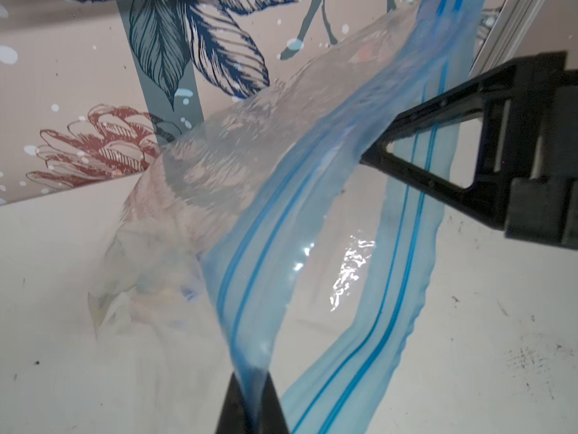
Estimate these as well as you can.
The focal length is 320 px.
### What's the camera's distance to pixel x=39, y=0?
34.3cm

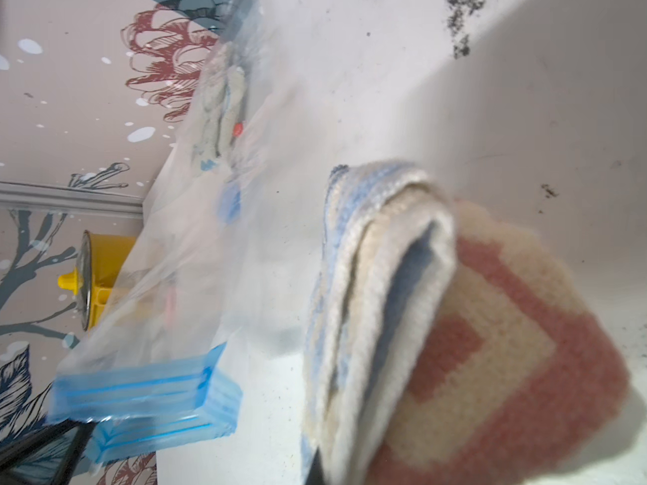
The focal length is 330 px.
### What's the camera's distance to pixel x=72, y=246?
82.6cm

